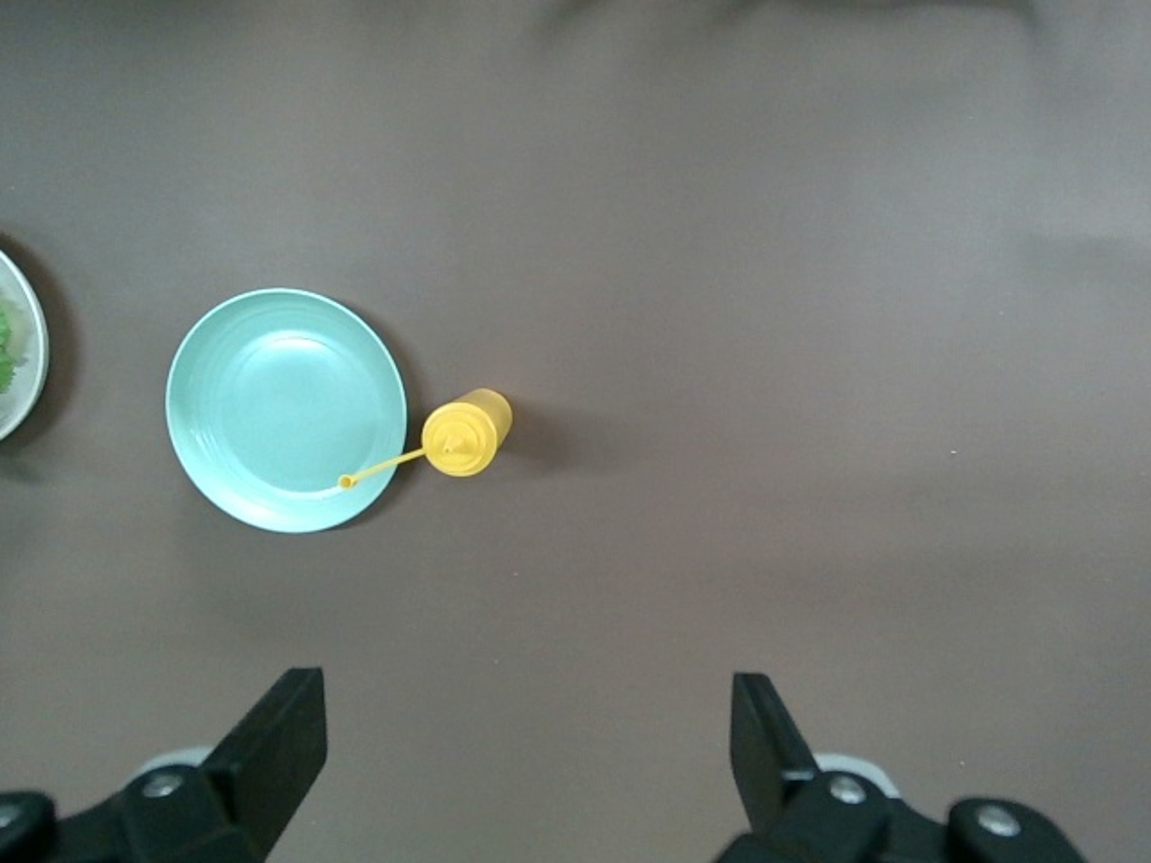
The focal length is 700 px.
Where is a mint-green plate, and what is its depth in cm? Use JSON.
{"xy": [285, 387], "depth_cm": 57.8}
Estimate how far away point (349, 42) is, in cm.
54.4
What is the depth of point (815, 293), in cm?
56.1
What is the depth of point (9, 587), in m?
0.62
